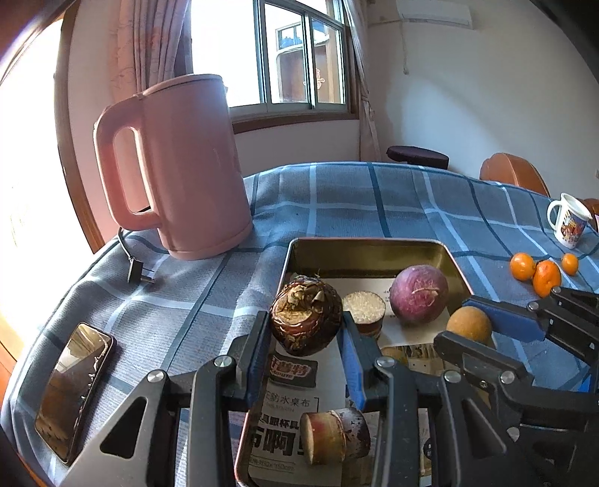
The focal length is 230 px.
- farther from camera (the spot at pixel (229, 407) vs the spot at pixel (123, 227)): the spot at pixel (123, 227)
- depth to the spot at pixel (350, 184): 360 mm
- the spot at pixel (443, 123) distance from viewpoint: 1774 mm
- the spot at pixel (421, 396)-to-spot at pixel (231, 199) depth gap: 220 mm
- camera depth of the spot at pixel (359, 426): 90 mm
